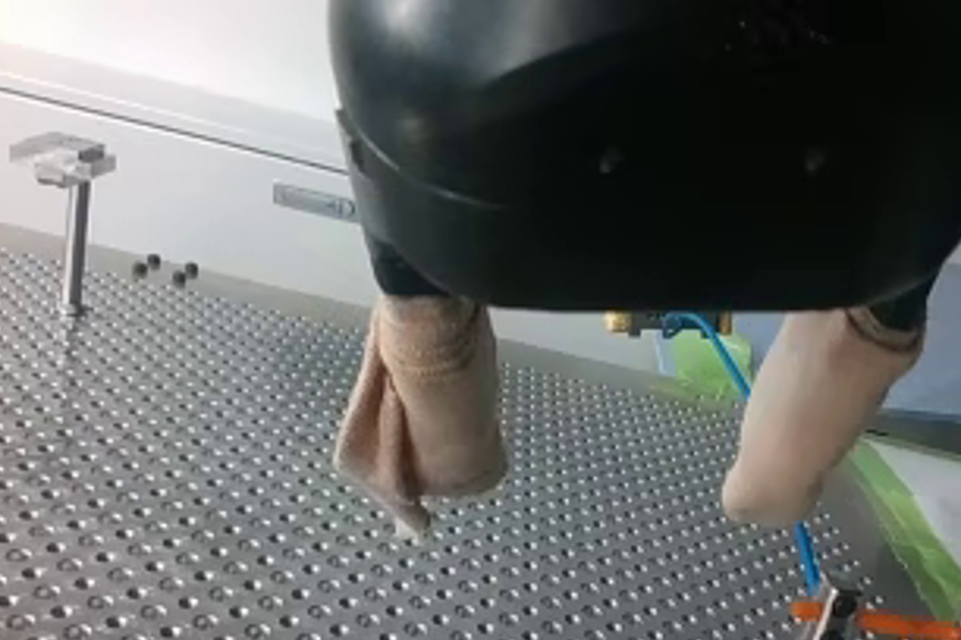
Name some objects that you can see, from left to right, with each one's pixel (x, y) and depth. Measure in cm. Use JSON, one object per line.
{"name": "metal clamp", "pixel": [70, 164], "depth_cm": 55.7}
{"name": "metal post", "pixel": [80, 199], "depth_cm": 59.2}

